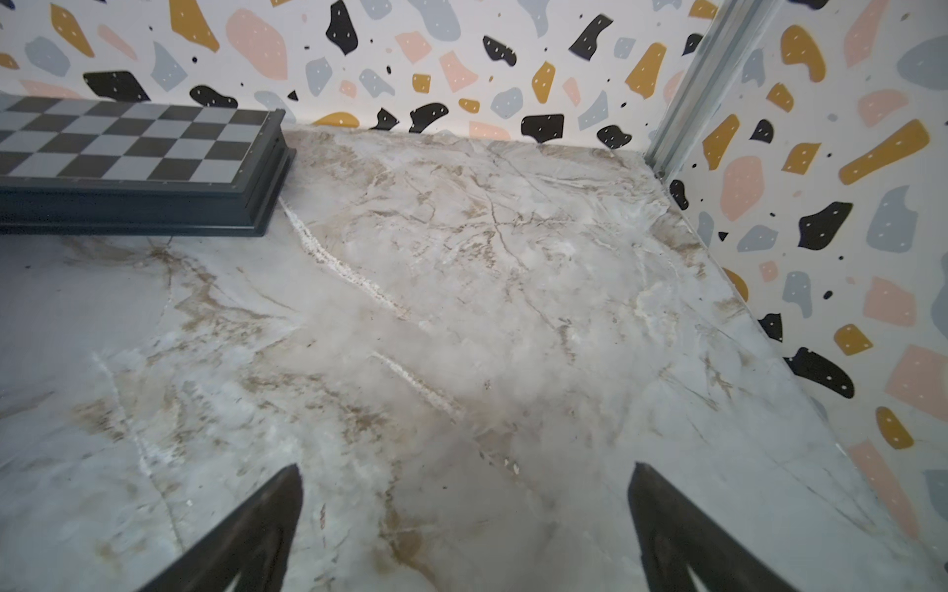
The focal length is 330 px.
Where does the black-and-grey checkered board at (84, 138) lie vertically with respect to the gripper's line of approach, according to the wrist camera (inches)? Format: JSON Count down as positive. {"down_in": -2.8}
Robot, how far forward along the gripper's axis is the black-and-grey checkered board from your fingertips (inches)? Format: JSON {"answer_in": 8.6}
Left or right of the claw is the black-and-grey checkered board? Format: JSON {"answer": "left"}
